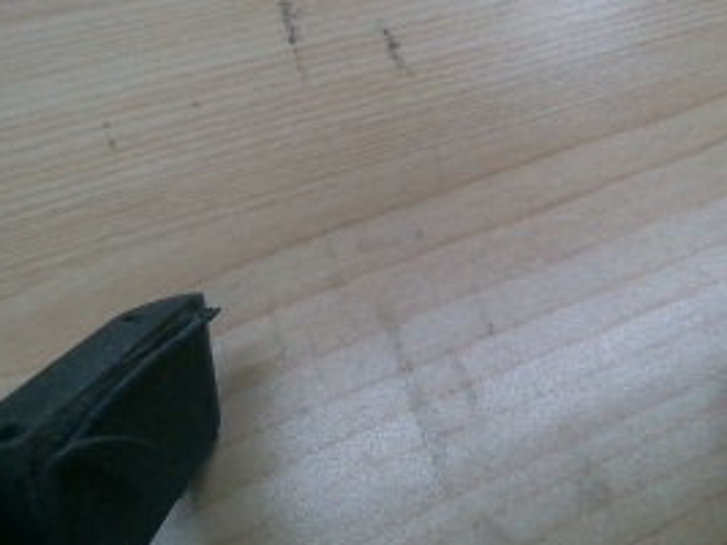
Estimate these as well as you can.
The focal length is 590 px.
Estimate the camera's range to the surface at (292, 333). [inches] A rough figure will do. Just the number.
4

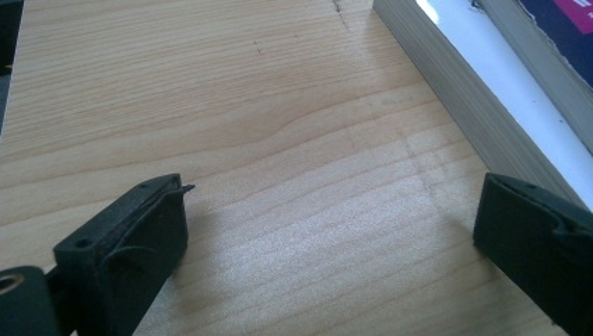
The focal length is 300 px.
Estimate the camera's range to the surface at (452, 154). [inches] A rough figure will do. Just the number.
4

